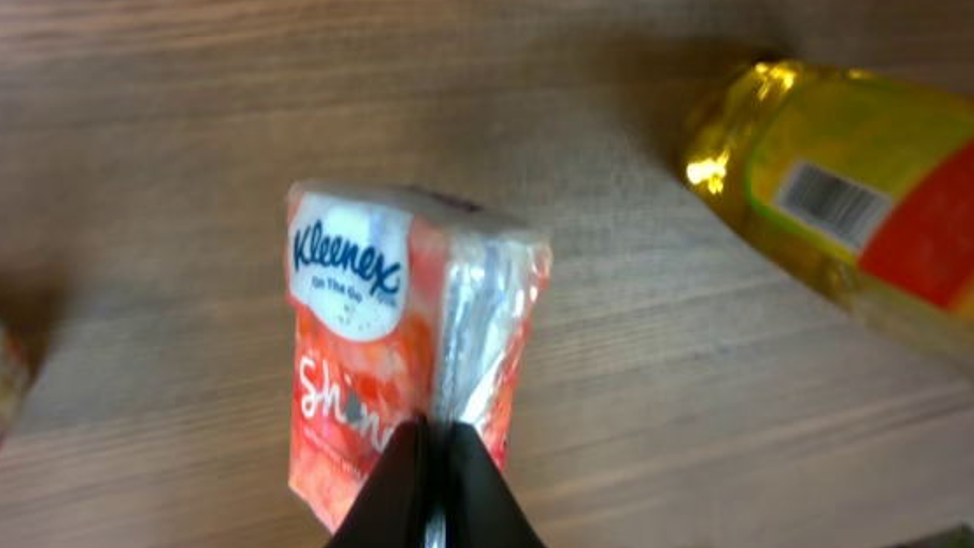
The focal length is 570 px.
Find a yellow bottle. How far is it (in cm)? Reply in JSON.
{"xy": [864, 204], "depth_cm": 15.1}
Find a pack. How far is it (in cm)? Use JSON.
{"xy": [381, 338], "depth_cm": 9.6}
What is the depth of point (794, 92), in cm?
18.1
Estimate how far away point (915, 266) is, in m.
0.138
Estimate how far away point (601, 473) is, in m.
0.297
